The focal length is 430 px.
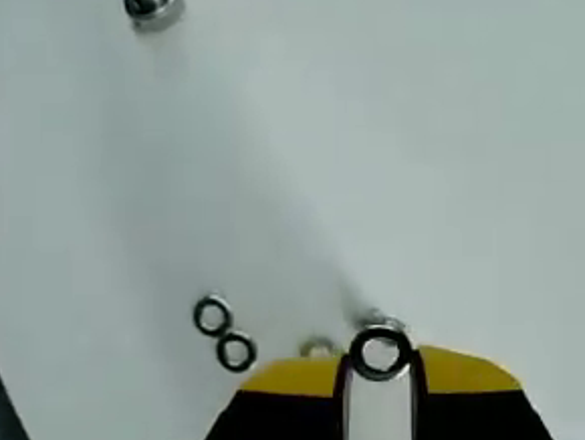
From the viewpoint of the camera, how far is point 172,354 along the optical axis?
19.6 cm

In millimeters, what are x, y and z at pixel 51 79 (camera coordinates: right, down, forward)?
(-156, -80, 228)

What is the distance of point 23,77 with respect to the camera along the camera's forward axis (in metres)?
0.230

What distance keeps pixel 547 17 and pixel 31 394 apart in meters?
0.398

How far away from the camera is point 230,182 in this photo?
0.211 m

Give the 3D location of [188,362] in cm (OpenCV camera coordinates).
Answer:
(-5.2, 6.9, 19.5)

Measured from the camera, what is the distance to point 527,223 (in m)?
0.200

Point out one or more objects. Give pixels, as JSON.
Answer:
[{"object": "small silver washer", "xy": [380, 352]}]

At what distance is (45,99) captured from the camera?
0.741ft

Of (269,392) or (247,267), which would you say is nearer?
(269,392)

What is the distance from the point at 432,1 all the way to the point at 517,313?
0.191 metres

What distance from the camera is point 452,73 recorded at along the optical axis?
218mm

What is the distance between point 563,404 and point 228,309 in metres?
0.181

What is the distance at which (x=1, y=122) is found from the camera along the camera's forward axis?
0.225 metres

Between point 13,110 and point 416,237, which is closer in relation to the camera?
point 416,237

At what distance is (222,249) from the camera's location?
205 mm

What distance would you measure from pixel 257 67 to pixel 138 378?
0.175 meters

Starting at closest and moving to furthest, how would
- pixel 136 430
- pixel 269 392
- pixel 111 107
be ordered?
pixel 269 392 → pixel 136 430 → pixel 111 107
